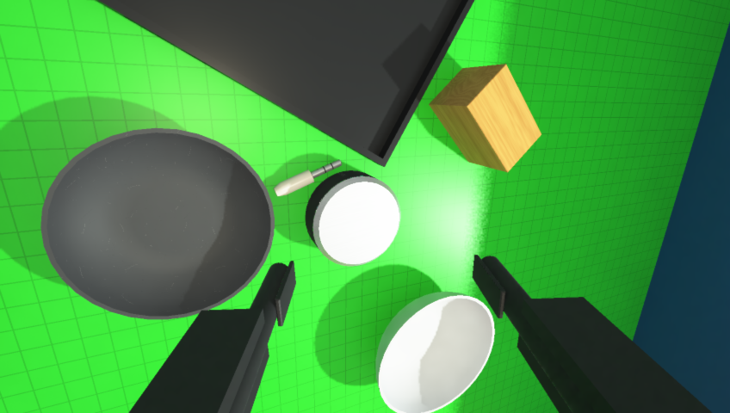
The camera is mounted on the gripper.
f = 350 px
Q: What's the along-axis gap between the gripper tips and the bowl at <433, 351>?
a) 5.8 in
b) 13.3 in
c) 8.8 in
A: c) 8.8 in
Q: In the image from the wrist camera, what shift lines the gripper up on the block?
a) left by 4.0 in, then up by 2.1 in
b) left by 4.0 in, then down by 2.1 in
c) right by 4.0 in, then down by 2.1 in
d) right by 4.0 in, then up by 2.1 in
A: d) right by 4.0 in, then up by 2.1 in
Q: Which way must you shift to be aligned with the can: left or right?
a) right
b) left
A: b) left
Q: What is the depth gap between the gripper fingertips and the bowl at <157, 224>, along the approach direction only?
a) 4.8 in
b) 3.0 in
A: a) 4.8 in
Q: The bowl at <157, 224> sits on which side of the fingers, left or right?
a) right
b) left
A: b) left
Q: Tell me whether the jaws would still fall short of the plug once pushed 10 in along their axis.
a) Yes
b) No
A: b) No
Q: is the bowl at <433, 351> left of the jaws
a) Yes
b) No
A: b) No
